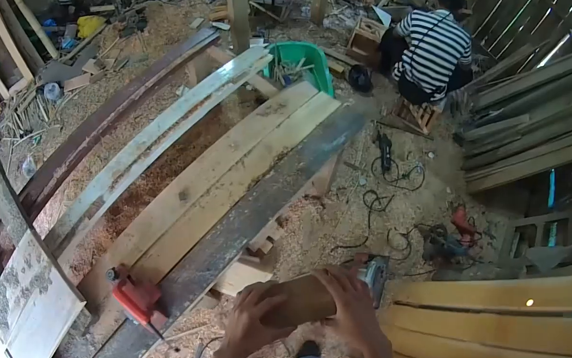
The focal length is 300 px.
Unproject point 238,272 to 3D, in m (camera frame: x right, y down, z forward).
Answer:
(-0.222, 0.427, 1.305)

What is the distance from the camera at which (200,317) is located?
4.290 feet

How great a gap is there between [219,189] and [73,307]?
688 mm

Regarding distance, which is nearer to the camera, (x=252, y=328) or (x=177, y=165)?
(x=252, y=328)

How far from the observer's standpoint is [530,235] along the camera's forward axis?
1.300 metres

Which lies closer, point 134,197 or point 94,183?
point 94,183

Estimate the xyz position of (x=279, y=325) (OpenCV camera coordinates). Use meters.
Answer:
(-0.012, 0.256, 0.474)

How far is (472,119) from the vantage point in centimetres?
195.0

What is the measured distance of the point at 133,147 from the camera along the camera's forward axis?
1.127 metres

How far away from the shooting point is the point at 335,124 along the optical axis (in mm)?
1210

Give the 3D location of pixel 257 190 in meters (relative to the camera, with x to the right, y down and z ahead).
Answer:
(-0.102, 0.042, 1.061)

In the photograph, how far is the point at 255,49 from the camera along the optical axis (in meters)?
1.426

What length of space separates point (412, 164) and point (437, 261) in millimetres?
645

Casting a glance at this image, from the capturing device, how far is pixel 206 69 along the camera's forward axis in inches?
64.61

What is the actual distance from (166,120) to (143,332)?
0.841 metres

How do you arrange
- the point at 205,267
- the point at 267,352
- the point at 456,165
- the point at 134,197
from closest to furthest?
the point at 205,267, the point at 267,352, the point at 134,197, the point at 456,165

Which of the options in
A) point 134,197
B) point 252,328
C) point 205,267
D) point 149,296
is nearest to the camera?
point 252,328

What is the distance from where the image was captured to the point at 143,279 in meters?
0.827

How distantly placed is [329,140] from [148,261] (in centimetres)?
83.2

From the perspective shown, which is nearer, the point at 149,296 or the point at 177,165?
the point at 149,296

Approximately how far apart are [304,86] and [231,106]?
717 millimetres

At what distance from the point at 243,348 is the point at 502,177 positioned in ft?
6.159

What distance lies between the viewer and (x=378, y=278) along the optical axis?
4.590 feet
